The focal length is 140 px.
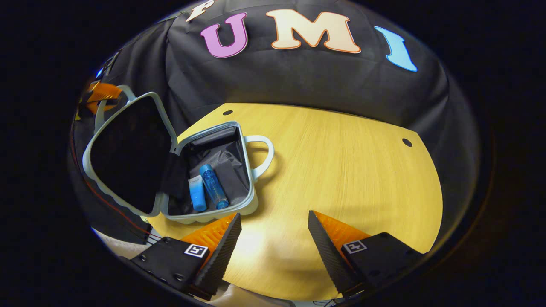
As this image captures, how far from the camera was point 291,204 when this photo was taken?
29.0 cm

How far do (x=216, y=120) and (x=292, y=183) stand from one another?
21.75 inches

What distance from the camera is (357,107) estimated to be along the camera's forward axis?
1.647 ft

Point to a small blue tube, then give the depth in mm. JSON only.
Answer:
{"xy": [197, 194], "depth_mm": 288}

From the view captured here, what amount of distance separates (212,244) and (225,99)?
85.2 cm

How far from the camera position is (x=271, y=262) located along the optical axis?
0.641 ft

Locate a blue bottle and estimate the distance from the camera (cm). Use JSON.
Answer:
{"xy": [213, 185], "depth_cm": 29.8}

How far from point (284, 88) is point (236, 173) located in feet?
1.616

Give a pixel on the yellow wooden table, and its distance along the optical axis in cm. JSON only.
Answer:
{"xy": [341, 170], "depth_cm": 33.8}

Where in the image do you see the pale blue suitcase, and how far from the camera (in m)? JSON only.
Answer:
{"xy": [213, 213], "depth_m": 0.211}

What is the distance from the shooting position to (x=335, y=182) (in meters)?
0.315

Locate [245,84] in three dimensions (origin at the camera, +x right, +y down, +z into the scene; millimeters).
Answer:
(-145, -433, 610)

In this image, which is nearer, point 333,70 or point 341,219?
point 341,219

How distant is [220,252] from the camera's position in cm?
7.1

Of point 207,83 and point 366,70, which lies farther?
point 207,83

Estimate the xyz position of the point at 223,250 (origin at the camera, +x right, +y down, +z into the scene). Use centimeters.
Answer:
(-3.8, 8.0, 7.7)

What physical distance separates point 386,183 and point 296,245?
302mm

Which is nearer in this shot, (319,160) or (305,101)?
(319,160)

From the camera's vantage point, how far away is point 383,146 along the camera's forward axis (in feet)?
1.253

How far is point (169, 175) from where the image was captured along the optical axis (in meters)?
0.282

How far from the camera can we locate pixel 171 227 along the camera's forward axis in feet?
0.821
